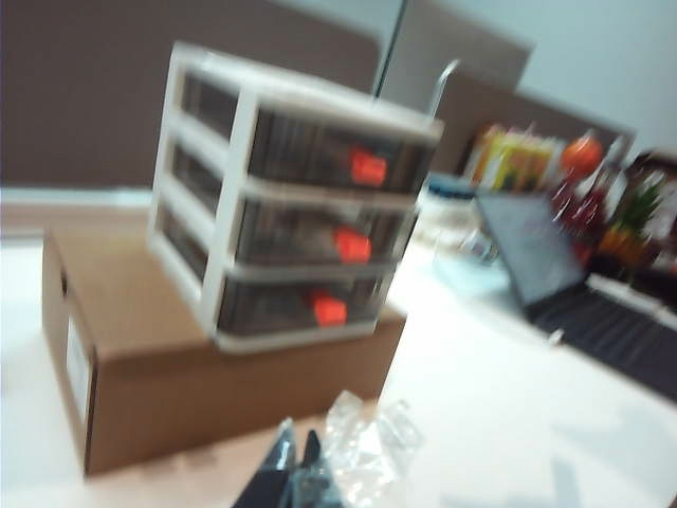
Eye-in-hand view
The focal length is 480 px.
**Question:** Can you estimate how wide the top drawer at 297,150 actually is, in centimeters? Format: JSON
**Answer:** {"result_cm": 3.4}

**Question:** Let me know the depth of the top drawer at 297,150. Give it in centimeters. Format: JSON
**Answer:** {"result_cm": 27.0}

